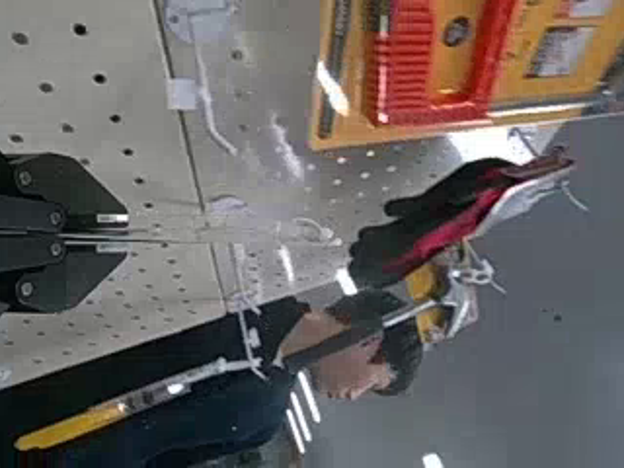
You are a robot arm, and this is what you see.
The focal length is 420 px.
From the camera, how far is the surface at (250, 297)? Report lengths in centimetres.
Looks like 52.4 cm.
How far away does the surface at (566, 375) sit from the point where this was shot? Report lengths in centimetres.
About 133.5 cm from the camera.
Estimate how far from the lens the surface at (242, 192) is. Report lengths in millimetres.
Roughly 364 mm from the viewpoint.
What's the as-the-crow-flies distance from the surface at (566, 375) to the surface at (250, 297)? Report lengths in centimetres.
About 124.5 cm apart.
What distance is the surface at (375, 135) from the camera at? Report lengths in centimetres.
23.6 cm from the camera.
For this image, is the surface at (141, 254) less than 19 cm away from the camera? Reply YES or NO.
NO.
